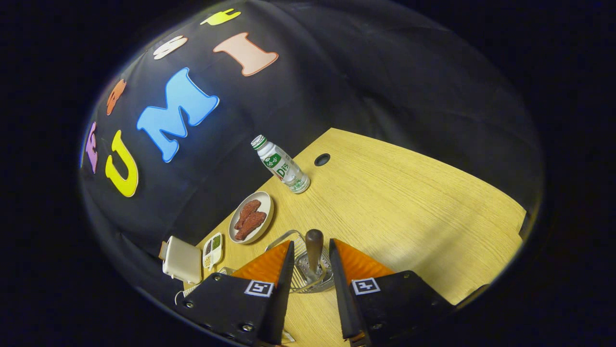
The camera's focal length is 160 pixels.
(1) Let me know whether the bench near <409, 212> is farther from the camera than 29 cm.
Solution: no
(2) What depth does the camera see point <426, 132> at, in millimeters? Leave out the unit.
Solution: 481
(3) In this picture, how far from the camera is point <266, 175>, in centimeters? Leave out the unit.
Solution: 62.2
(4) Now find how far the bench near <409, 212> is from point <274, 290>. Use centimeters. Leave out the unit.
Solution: 23.4
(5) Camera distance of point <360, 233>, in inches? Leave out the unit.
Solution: 9.6
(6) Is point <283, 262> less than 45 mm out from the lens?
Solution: no
